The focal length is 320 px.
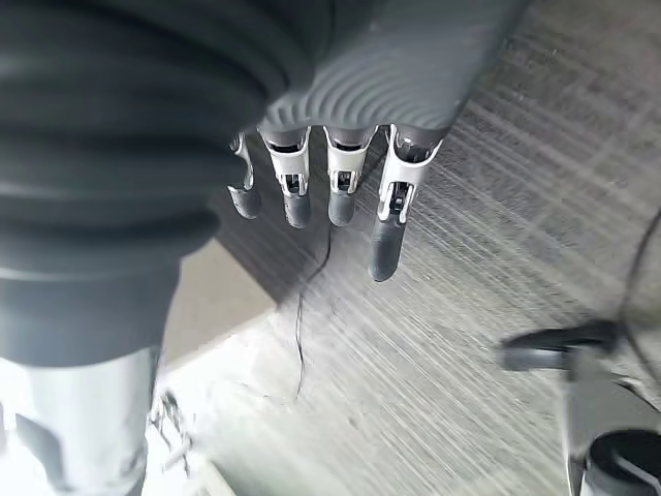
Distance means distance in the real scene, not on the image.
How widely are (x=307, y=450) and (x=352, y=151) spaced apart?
1259 mm

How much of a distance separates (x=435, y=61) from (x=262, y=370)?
1.250 metres

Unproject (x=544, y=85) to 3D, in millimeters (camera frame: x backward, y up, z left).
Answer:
(-477, 264, -338)

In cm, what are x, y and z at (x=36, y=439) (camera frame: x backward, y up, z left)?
(-5.1, -2.8, 4.4)

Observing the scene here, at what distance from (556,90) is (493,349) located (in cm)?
46.0

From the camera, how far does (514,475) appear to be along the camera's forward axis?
70.3cm

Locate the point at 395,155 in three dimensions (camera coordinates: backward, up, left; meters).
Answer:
(-0.119, 0.040, -0.029)

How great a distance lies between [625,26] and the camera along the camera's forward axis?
40.5cm

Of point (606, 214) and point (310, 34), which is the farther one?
point (606, 214)

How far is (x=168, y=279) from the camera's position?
60 millimetres

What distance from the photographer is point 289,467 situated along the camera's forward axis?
1.289 m

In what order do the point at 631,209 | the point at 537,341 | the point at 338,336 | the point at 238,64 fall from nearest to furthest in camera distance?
the point at 238,64 → the point at 631,209 → the point at 537,341 → the point at 338,336

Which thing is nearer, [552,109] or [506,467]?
[552,109]

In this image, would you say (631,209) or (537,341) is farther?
(537,341)

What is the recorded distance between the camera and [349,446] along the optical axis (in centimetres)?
102.5

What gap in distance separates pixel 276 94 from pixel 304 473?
4.720ft

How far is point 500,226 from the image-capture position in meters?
0.573

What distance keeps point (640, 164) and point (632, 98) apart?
8.9cm

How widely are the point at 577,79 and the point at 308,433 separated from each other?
116.8 cm

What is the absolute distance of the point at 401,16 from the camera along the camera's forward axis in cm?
6.2

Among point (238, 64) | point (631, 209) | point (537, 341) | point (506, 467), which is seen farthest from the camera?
point (506, 467)

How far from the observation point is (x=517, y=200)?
0.544 meters

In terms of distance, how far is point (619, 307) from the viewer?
502 mm
